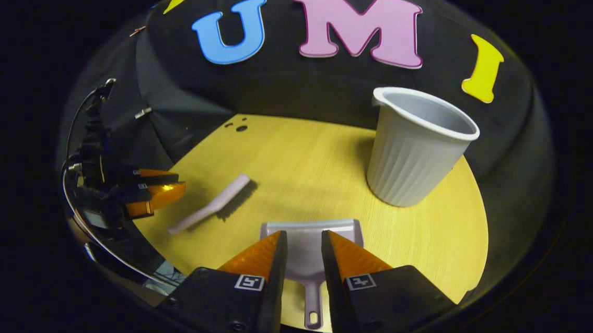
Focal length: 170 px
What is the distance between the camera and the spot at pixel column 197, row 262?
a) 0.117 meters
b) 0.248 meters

b)

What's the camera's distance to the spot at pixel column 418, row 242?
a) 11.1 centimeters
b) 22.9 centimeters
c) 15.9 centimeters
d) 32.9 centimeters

b)

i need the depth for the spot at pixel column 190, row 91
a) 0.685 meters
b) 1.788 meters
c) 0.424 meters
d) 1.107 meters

a)

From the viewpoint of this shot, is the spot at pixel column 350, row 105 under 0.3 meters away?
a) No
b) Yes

a)

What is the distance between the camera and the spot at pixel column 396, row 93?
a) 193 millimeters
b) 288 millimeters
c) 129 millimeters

b)

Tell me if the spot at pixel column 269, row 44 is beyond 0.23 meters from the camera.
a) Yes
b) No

a)

